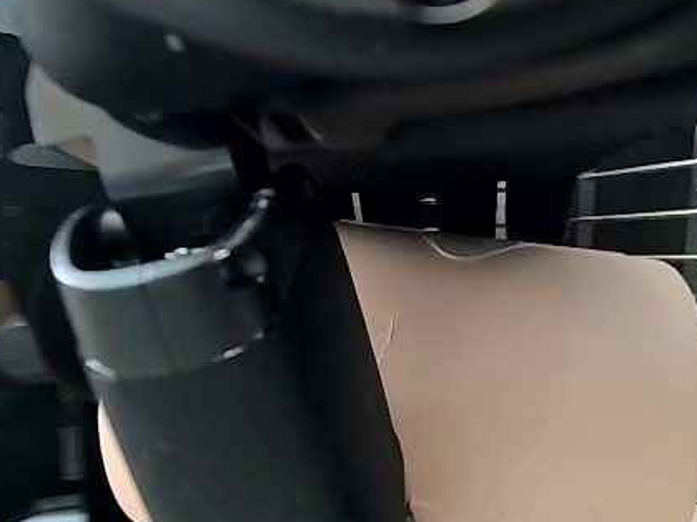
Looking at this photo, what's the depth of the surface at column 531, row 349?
0.097 m
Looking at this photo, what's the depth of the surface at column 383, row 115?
0.061 m
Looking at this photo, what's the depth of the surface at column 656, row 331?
0.102 m
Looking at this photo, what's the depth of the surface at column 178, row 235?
0.069 m
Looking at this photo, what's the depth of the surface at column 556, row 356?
0.097 m
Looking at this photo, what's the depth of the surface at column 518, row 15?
0.049 m
